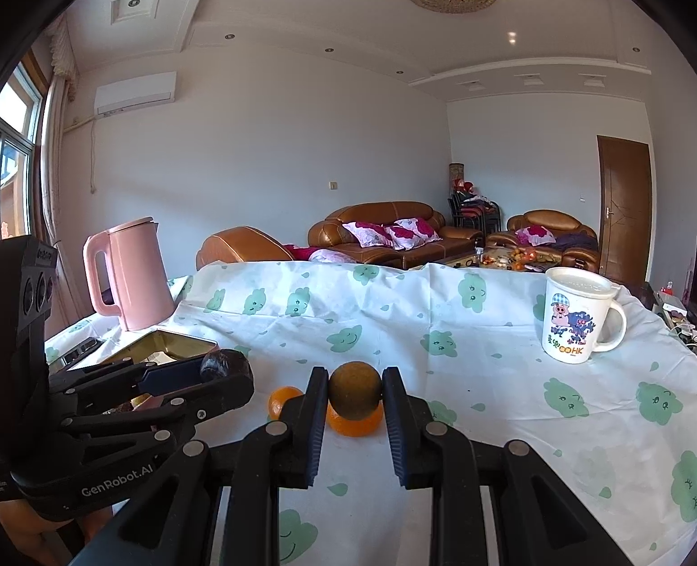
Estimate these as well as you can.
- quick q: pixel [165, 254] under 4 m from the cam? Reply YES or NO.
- YES
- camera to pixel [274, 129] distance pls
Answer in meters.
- about 2.48 m
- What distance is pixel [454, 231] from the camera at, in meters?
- about 3.43 m
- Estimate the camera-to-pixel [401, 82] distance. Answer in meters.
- about 3.34 m
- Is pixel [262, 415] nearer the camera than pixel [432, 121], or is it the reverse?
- pixel [262, 415]
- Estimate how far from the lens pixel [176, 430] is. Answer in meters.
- about 0.09 m
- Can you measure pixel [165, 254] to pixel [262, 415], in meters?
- about 2.45 m
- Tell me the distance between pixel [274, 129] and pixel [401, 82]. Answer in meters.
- about 2.31 m
